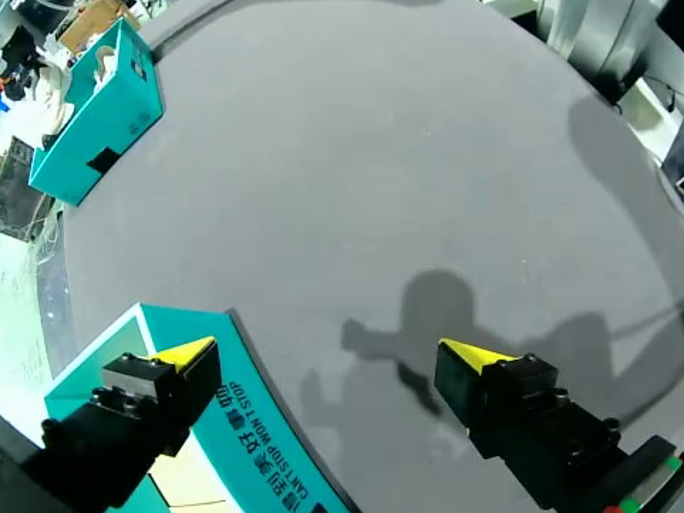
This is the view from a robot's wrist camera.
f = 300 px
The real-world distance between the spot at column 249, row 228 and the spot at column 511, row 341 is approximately 32.1 cm.
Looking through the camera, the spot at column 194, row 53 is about 47.7 cm away.
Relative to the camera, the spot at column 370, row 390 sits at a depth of 28.6 cm.
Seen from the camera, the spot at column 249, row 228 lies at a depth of 35.1 cm.
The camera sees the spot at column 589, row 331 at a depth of 24.3 cm.
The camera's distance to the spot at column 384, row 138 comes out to 33.9 cm.
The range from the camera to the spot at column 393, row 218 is 31.8 cm.
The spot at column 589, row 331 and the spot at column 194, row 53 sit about 82.1 cm from each other.
